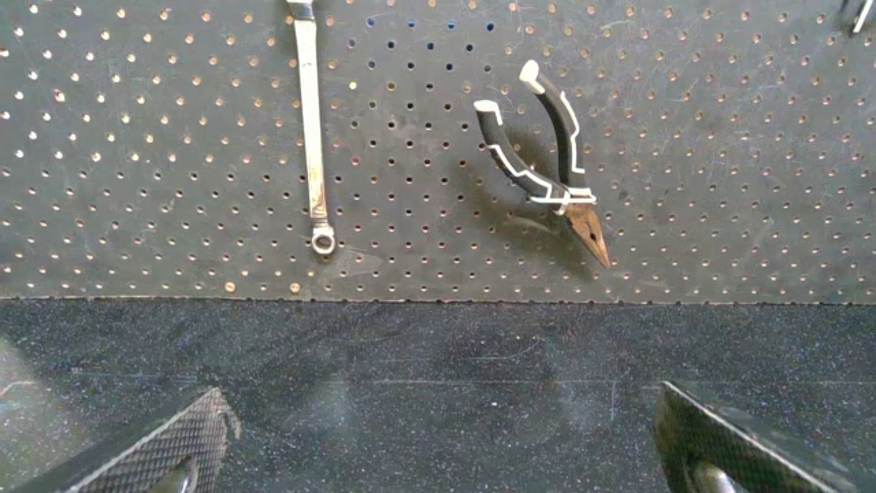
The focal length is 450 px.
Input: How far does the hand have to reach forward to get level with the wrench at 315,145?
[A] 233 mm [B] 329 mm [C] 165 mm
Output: A
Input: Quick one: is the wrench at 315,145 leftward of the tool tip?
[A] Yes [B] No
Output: A
